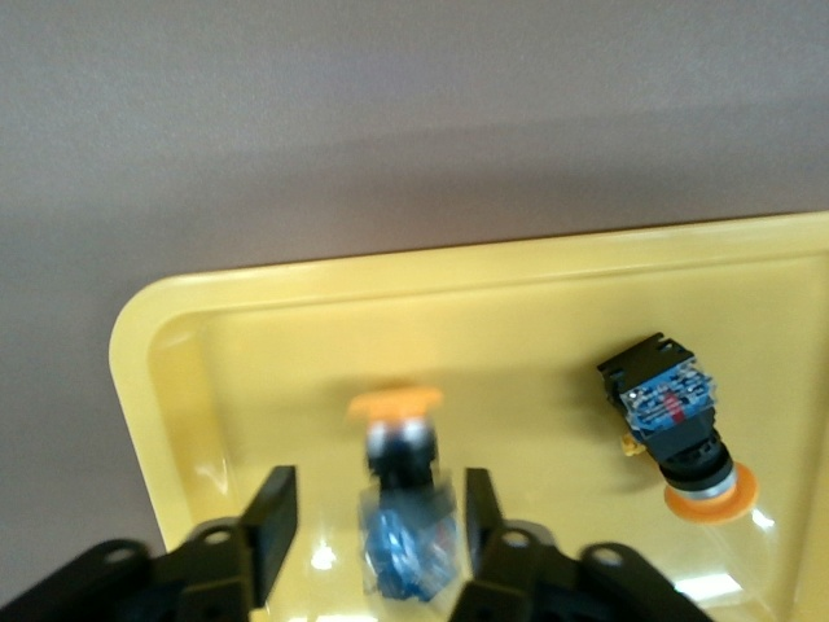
Input: What is the remaining forward travel for the fingers to reach the yellow tray at [240, 366] (cm)?
Output: Moving straight along its axis, the tool tip reaches the level of the yellow tray at [240, 366] after 6 cm.
Input: how far forward along the gripper's axis is the yellow cap at [723, 508] relative to the finger tips
In cm, please.
Output: Measured along the approach axis, the fingertips are short of the yellow cap at [723, 508] by 5 cm.
Input: Left or right of the gripper: the yellow cap at [723, 508]?
Output: Relative to the gripper, the yellow cap at [723, 508] is on the right.
Input: L/R offset to the yellow tray at [240, 366] from the tips (cm)?
Output: For the fingers to line up with the yellow tray at [240, 366], the hand should shift 7 cm to the left.
